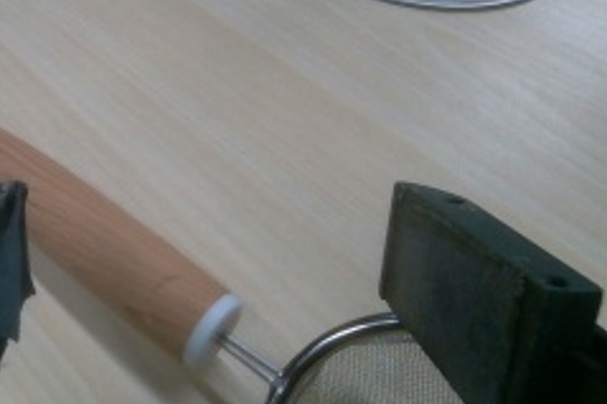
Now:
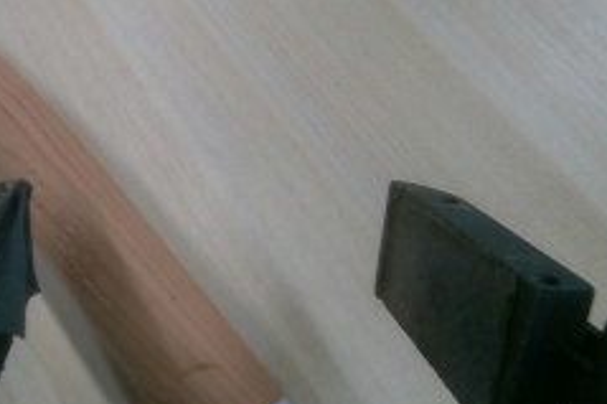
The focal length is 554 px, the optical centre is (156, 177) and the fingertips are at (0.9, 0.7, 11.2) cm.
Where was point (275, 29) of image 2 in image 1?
[188, 80]
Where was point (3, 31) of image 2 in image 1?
out of view
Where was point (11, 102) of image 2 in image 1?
[2, 144]
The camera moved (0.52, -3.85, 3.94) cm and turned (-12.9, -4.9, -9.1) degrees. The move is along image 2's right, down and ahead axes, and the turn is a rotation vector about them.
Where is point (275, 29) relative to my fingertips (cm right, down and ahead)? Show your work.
Same point in image 1: (188, 80)
Lens distortion: small
Corrected for the turn = (188, 80) rotated by (12.9, 4.9, 9.1) degrees = (266, -47)
Shift in y = -47 − 29 = -76 px
Pixels from centre = -47 − 177 = -224 px
Depth = (focal length × move down − pixels from centre × move ahead) / shift = (554 × (-3.85) − (-224) × 3.94) / (-76) = (-2132.9 − (-882.56)) / (-76) = -1250.34 / (-76) = 16.5 cm
Right of the camera = (x − centre x) × depth / focal length = (275 − 156) × 16.5 / 554 = 3.5 cm
Down from the camera = (y − centre y) × depth / focal length = (29 − 177) × 16.5 / 554 = -4.4 cm
Offset = (right, down, depth) − fingertips = (3.5, -4.4, 16.5) − (0.9, 0.7, 11.2) = (2.6, -5.1, 5.3) cm
Between the fingers? no
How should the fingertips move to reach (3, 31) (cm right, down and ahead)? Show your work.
Same point in image 1: out of view, so can't triangulate
Depth by eye ≈ 16.2 cm
Right of the camera = (x − centre x) × depth / focal length = (3 − 156) × 16.2 / 554 = -4.5 cm
Down from the camera = (y − centre y) × depth / focal length = (31 − 177) × 16.2 / 554 = -4.3 cm
Offset = (right, down, depth) − fingertips = (-4.5, -4.3, 16.2) − (0.9, 0.7, 11.2) = (-5.4, -5.0, 5.0) cm
Between the fingers? no
